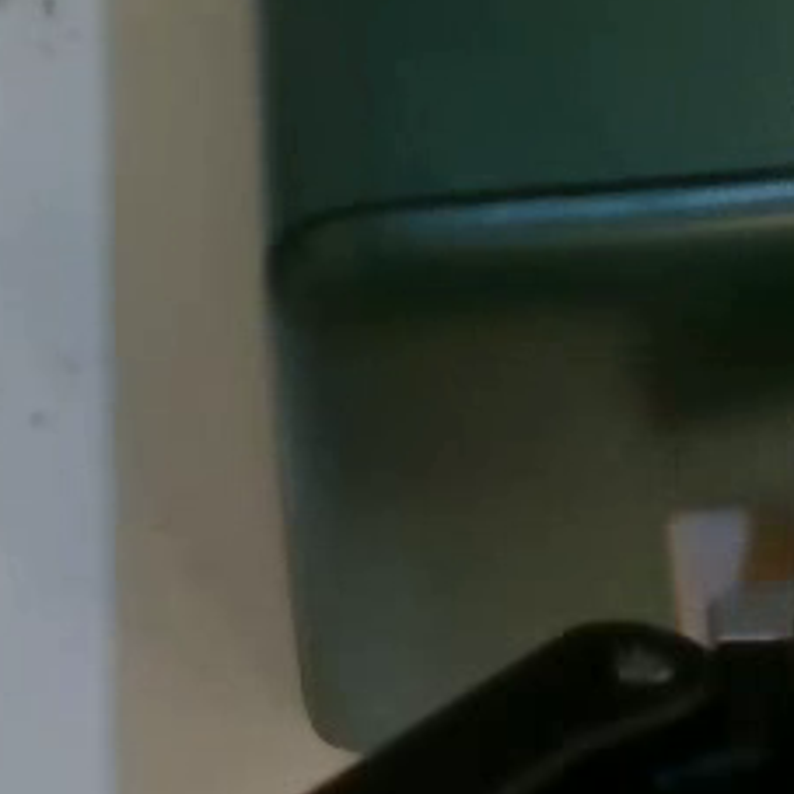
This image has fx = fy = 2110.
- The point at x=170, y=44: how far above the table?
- About 0 millimeters.
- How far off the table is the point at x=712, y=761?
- About 188 millimeters.
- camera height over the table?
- About 321 millimeters.
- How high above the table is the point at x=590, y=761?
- About 193 millimeters.
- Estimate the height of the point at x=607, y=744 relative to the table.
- About 193 millimeters.
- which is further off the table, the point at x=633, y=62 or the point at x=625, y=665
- The point at x=625, y=665.
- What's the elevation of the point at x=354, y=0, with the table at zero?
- About 159 millimeters.
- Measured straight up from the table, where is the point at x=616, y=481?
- About 112 millimeters.
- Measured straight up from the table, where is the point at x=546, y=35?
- About 160 millimeters.
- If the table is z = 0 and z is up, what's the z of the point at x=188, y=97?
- About 0 millimeters.
